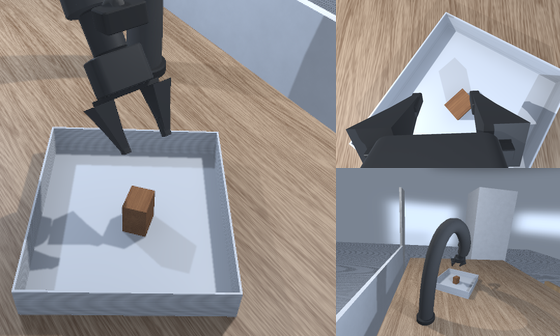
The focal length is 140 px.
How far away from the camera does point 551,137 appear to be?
0.843 ft

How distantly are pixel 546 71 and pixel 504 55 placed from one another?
87 millimetres

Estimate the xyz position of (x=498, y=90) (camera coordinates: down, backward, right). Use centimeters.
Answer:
(1.4, -28.7, 10.5)

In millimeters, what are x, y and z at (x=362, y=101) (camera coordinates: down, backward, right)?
(39, -320, -187)

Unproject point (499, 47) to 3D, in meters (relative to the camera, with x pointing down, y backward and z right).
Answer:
(-0.075, -0.283, 0.106)

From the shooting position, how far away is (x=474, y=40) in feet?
1.042

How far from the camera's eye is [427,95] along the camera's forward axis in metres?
0.302

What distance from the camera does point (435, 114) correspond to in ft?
0.953

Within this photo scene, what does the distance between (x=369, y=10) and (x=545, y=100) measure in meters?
0.469

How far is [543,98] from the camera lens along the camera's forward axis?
0.893 feet

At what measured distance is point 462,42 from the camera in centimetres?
32.2

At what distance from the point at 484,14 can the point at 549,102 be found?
24.0 centimetres

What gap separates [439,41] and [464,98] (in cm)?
15.9

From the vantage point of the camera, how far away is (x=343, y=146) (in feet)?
0.986

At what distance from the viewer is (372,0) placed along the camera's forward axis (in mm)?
385

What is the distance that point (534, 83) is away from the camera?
0.281m

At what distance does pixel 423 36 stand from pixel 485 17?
0.156 metres
